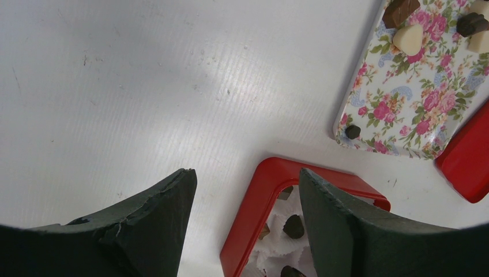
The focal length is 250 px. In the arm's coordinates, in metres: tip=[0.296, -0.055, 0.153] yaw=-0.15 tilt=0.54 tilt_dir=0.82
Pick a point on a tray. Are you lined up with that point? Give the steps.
Tray: pixel (415, 98)
Going straight down, the gripper lands at: (206, 106)
Error right in the image ~ 0.285 m
Error up in the image ~ -0.012 m, ignoring height (the point only appears above the landing spot because of the viewpoint)
Image right, in the arm's axes = (cos(yaw), sin(yaw)) = (cos(-0.15), sin(-0.15)) = (0.989, -0.149)
Image up, in the arm's axes = (-sin(yaw), cos(yaw)) = (0.149, 0.989)
Move = error right * image right + error up * image up = 0.285 * (0.989, -0.149) + (-0.012) * (0.149, 0.989) = (0.280, -0.054) m
Goal = tip + move = (0.296, -0.055) + (0.280, -0.054) = (0.576, -0.109) m
Length of the move = sqrt(0.280**2 + (-0.054)**2) = 0.285 m
Lined up (within 0.02 m)? 0.285 >= 0.02, so no
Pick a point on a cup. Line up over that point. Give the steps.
Cup: pixel (293, 227)
Going straight down, the gripper lands at: (206, 106)
Error right in the image ~ 0.105 m
Error up in the image ~ -0.177 m
Image right, in the arm's axes = (cos(yaw), sin(yaw)) = (cos(-0.15), sin(-0.15)) = (0.989, -0.149)
Image up, in the arm's axes = (-sin(yaw), cos(yaw)) = (0.149, 0.989)
Move = error right * image right + error up * image up = 0.105 * (0.989, -0.149) + (-0.177) * (0.149, 0.989) = (0.077, -0.191) m
Goal = tip + move = (0.296, -0.055) + (0.077, -0.191) = (0.373, -0.246) m
Length of the move = sqrt(0.077**2 + (-0.191)**2) = 0.206 m
Already lined up (within 0.02 m)? 0.206 >= 0.02, so no
